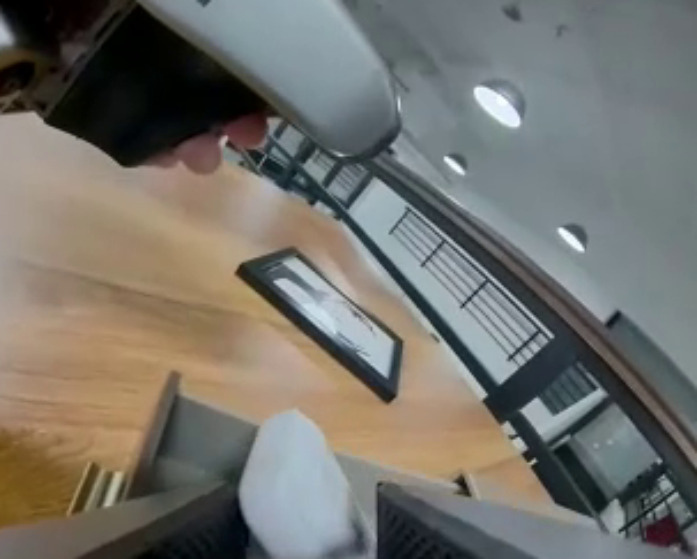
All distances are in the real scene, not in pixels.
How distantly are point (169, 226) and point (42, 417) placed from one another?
27.7 cm

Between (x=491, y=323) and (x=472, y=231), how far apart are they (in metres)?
7.389

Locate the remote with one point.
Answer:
(304,511)

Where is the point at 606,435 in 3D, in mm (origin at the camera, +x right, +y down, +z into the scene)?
(4837, 2740, 5386)

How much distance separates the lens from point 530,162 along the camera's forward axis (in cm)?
602.0

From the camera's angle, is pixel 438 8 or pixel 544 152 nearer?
pixel 438 8

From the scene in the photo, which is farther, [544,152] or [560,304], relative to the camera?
[544,152]

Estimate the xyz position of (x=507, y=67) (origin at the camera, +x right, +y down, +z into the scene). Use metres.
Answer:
(2.233, -2.933, 4.361)

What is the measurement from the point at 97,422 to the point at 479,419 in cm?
53.2

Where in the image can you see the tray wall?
[166,433]

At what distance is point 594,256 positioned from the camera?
5661mm

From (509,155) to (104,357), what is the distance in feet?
24.200

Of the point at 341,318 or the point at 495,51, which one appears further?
the point at 495,51

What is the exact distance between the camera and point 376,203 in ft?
29.854

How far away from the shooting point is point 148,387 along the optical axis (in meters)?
0.195

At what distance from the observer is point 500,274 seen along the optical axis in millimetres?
796

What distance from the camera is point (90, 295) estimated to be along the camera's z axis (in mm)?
216

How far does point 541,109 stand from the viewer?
462.7 centimetres

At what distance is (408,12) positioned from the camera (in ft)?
14.980
